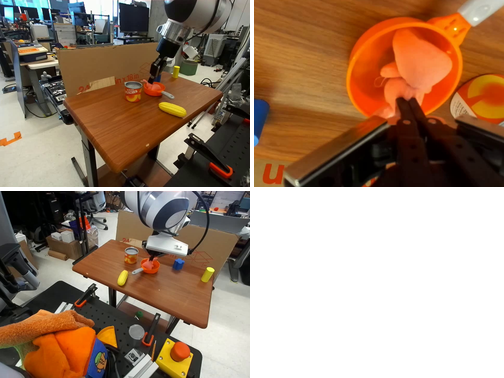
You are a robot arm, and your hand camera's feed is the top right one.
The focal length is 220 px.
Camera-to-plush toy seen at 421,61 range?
0.152 m
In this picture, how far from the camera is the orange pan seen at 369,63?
0.186 m
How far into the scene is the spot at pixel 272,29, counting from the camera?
0.155 m
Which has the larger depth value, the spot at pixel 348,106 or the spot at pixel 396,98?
the spot at pixel 348,106
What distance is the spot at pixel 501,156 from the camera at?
0.108 m
